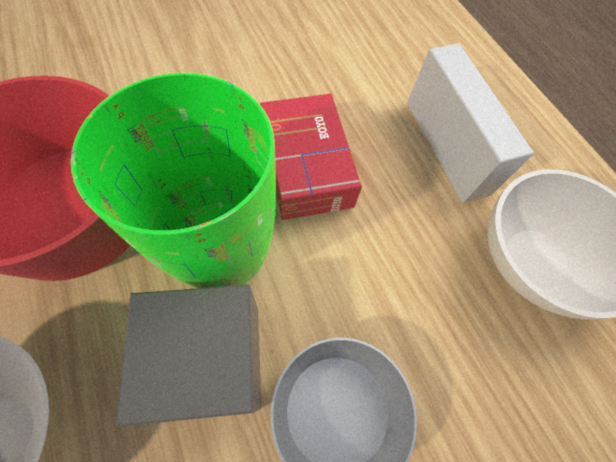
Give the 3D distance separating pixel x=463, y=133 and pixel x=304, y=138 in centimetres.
11
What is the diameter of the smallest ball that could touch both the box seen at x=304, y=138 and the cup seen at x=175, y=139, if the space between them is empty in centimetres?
1
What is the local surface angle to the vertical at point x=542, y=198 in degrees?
35
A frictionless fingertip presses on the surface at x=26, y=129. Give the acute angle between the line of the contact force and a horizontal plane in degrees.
11
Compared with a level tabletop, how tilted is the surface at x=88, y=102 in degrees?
79
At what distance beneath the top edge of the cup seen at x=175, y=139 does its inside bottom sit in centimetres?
11
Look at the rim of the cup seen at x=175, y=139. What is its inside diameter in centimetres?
8
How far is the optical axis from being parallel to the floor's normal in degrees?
25
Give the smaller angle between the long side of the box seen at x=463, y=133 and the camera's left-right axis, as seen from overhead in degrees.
72
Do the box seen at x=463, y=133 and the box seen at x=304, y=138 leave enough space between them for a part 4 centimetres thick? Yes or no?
Yes.
